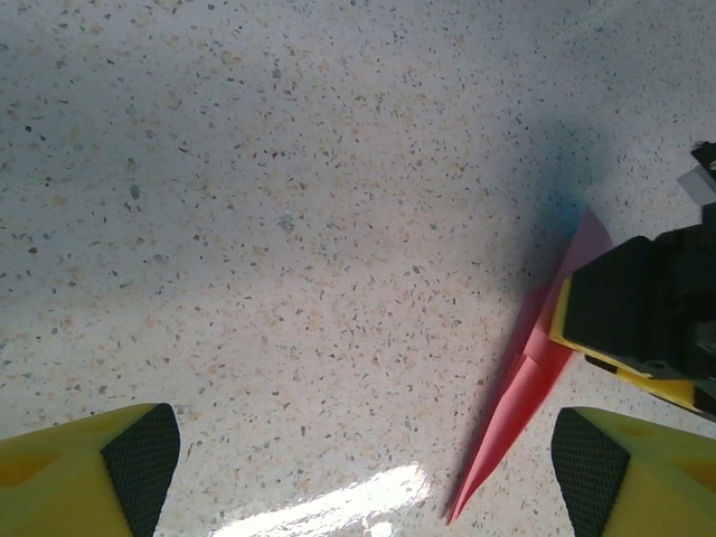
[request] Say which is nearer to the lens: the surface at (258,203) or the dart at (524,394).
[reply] surface at (258,203)
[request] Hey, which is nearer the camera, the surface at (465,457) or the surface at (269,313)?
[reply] surface at (269,313)
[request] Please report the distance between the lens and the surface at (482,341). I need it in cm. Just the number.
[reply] 24.5
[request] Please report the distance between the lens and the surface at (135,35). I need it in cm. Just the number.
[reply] 17.9
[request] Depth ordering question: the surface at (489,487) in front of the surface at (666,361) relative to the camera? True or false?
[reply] false
